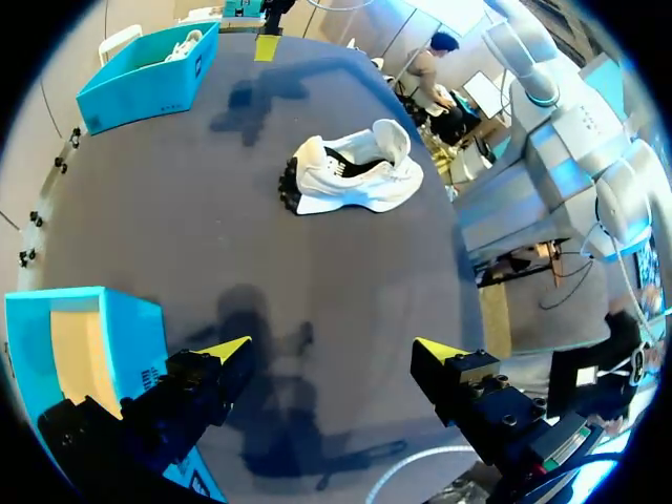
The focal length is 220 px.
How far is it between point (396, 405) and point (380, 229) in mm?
323

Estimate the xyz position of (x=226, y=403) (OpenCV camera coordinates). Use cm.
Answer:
(-4.3, 5.8, 6.6)

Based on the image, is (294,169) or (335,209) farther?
(335,209)

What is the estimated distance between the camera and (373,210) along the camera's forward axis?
41.1 centimetres

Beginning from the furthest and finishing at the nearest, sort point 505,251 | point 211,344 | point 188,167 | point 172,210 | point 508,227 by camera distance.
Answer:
point 505,251
point 508,227
point 188,167
point 172,210
point 211,344

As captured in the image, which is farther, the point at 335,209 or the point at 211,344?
the point at 335,209

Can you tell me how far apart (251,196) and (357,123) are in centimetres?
34.6

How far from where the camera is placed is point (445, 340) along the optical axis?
0.387 metres

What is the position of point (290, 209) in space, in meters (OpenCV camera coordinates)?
(-0.071, -0.077, 0.349)

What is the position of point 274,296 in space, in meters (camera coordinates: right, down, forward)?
(-0.083, 0.055, 0.301)

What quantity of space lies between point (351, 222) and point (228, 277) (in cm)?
22.2

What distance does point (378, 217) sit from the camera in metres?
0.410

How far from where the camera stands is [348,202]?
37.5 centimetres

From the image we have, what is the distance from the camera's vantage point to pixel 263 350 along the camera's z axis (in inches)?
10.73

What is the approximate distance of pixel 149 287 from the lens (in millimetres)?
233

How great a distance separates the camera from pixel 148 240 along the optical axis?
0.814 ft

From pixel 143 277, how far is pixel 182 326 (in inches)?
3.73

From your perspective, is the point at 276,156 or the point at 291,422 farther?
the point at 276,156

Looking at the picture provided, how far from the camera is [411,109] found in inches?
71.76

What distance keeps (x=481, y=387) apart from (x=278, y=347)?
27.3 cm

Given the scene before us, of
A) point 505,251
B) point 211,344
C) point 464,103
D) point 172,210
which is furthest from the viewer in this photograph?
point 464,103

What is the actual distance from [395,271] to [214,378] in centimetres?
36.1

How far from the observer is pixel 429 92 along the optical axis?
56.87 inches
